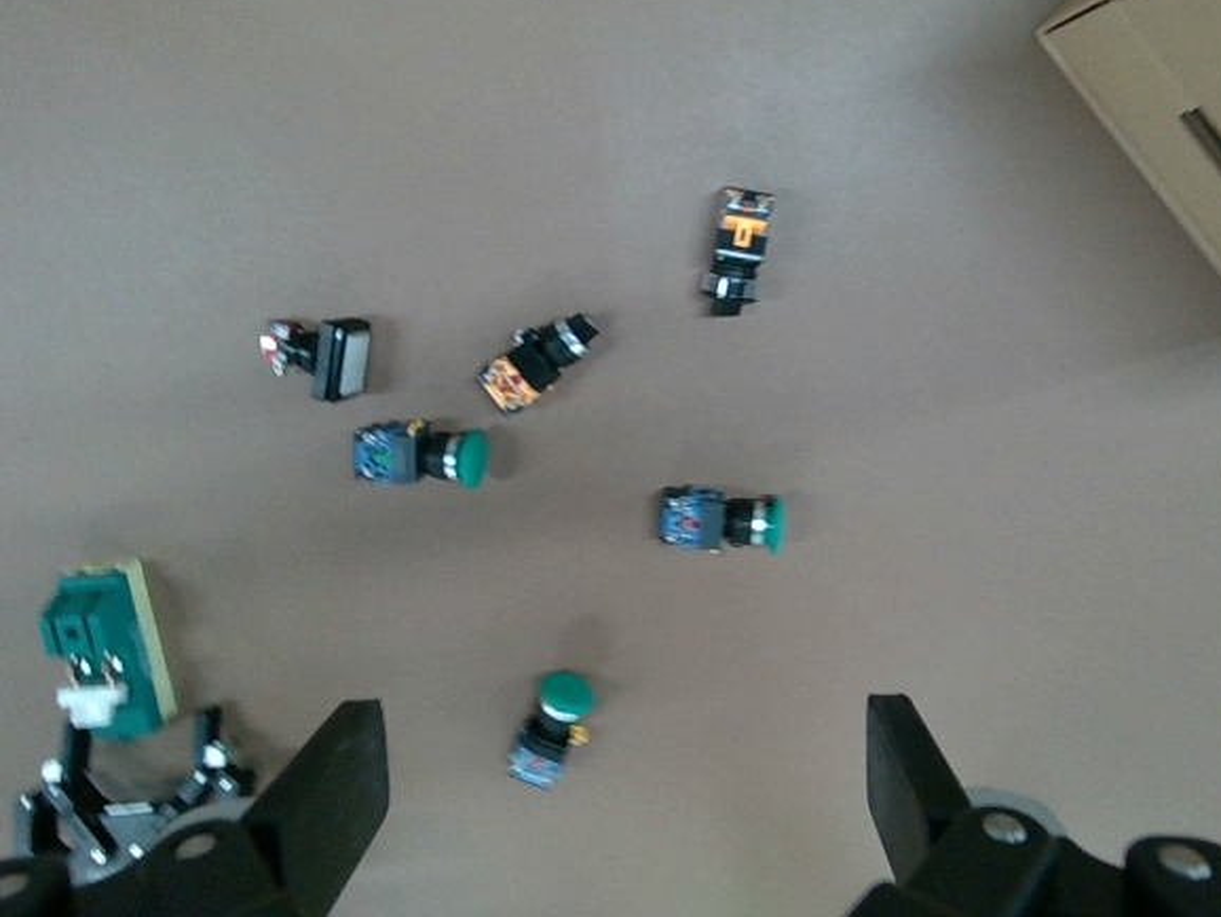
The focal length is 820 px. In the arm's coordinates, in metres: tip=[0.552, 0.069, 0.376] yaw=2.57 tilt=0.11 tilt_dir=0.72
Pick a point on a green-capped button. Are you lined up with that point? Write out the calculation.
Green-capped button: at (558, 721)
Spot straight below the gripper: (675, 378)
Gap right in the image ≈ -0.082 m
Gap up in the image ≈ -0.231 m
Image right, in the arm's axes = (cos(yaw), sin(yaw)) = (cos(2.57), sin(2.57)) = (-0.841, 0.541)
Image up, in the arm's axes = (-sin(yaw), cos(yaw)) = (-0.541, -0.841)
Move = gap right * image right + gap up * image up = -0.082 * (-0.841, 0.541) + (-0.231) * (-0.541, -0.841) = (0.194, 0.150) m
Target = tip + move = (0.552, 0.069) + (0.194, 0.150) = (0.746, 0.219) m
Distance to move = sqrt(0.194^2 + 0.150^2) = 0.245 m
Lined up (within 0.02 m)? 0.245 >= 0.02, so no
